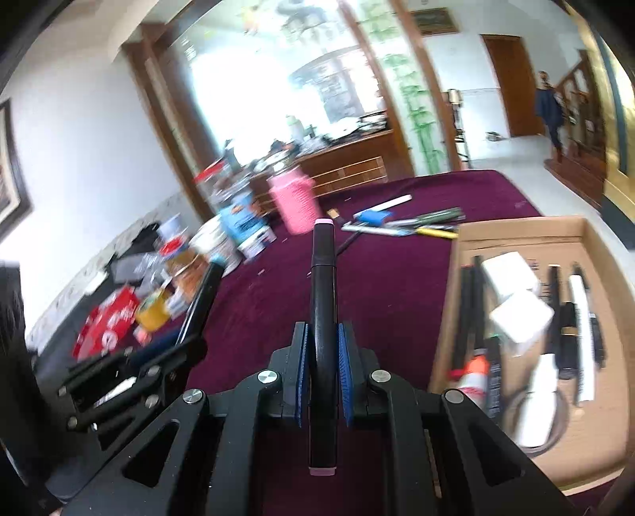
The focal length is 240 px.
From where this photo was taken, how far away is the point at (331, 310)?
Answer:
120mm
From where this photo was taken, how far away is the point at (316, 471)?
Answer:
82mm
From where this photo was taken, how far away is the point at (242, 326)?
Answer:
349mm
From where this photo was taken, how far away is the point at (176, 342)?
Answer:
145mm
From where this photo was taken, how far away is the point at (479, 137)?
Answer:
3180mm
